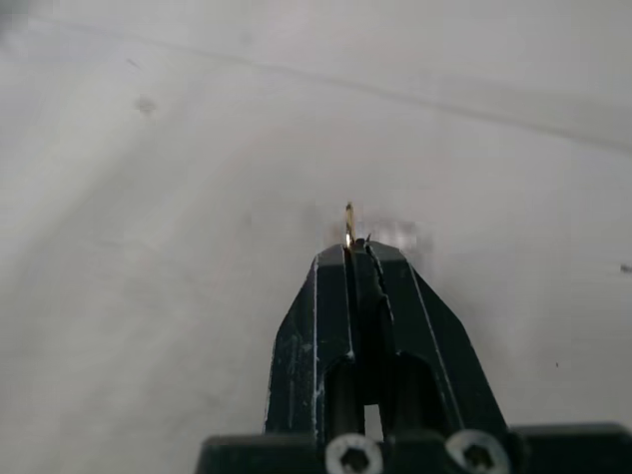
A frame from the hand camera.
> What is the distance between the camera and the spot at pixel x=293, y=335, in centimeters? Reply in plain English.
The range from the camera to the spot at pixel x=293, y=335 is 6.5 centimeters.
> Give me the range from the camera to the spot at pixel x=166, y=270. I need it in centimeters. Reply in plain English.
The estimated depth of the spot at pixel x=166, y=270 from the camera is 14.7 centimeters.
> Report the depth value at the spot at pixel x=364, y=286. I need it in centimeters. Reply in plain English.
The range from the camera to the spot at pixel x=364, y=286 is 7.2 centimeters.
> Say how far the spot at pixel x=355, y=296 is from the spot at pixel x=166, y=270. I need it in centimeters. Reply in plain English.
The 3D distance between the spot at pixel x=355, y=296 and the spot at pixel x=166, y=270 comes to 9.9 centimeters.
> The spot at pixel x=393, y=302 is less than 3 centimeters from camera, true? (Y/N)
N
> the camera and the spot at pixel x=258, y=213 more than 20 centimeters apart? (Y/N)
N
